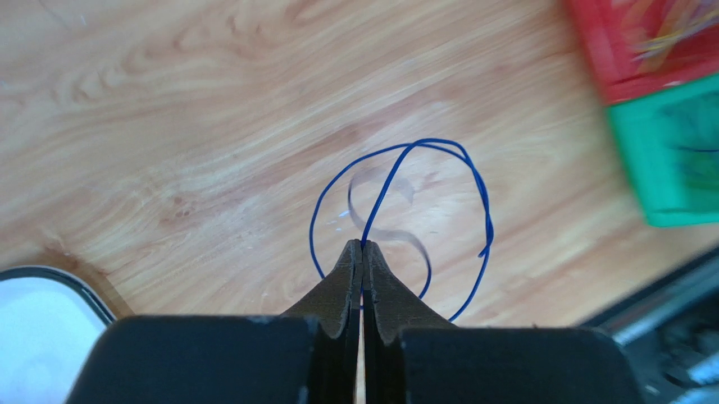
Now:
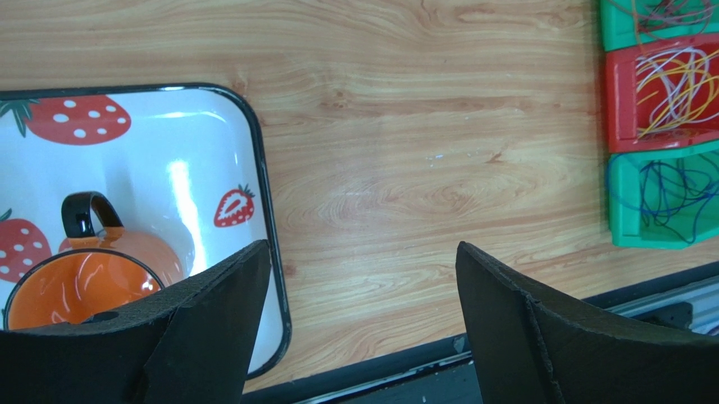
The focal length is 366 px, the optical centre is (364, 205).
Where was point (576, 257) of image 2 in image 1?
[597, 250]
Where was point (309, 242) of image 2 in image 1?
hidden
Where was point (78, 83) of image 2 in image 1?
out of view
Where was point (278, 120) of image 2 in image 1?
[120, 263]
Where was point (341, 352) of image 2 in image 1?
out of view
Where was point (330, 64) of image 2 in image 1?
[147, 170]
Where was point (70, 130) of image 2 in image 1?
out of view
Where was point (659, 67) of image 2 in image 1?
out of view
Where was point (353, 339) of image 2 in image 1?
out of view
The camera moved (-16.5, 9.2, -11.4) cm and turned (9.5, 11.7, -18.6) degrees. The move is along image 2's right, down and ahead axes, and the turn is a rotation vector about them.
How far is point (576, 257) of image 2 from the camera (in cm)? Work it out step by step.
In image 1: (597, 250)
Lens distortion: small
Without the rotation = (597, 250) rotated by (-9.5, -11.7, 18.6) degrees = (478, 363)
Disparity in y = 363 - 257 = 106 px
Pixels from centre = 363 - 205 = 158 px
Depth = (focal length · move down - pixels from centre · move ahead) / disparity = (366 · 9.2 - 158 · (-11.4)) / 106 = (3367.2 - (-1801.2)) / 106 = 5168.4 / 106 = 48.8 cm
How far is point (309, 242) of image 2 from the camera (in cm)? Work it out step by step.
In image 1: hidden, so can't triangulate
Estimated depth ≈ 35.9 cm
